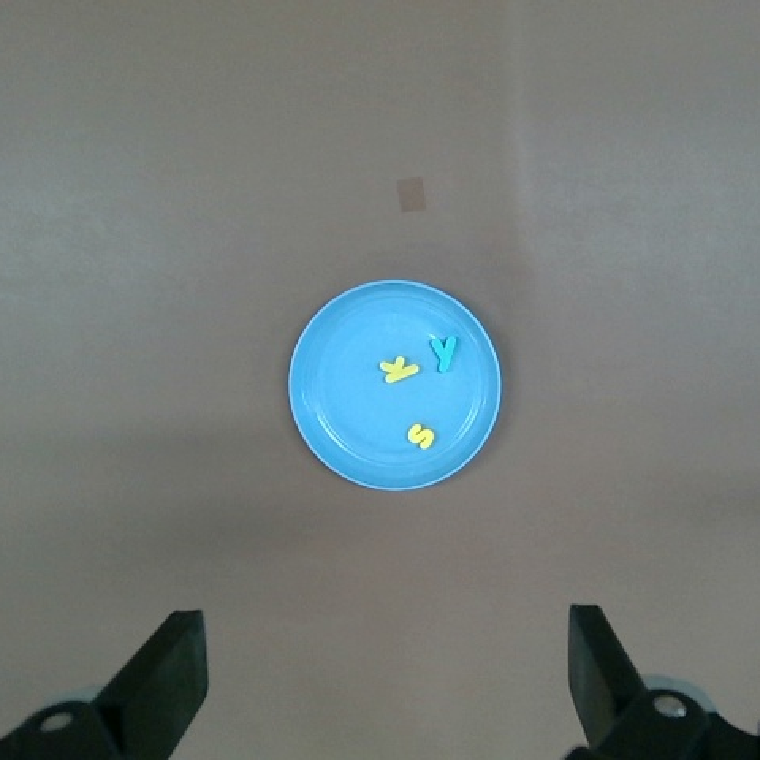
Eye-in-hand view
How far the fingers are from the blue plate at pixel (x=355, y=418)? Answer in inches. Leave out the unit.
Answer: 17.2
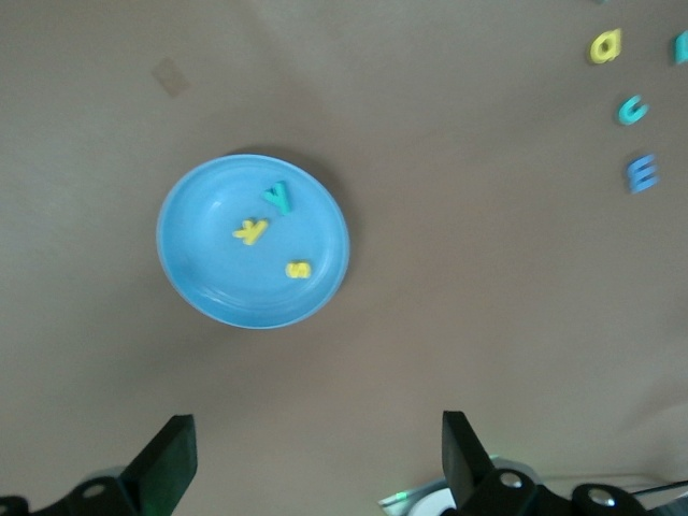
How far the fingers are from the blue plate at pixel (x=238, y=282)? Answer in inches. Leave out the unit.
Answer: 13.1
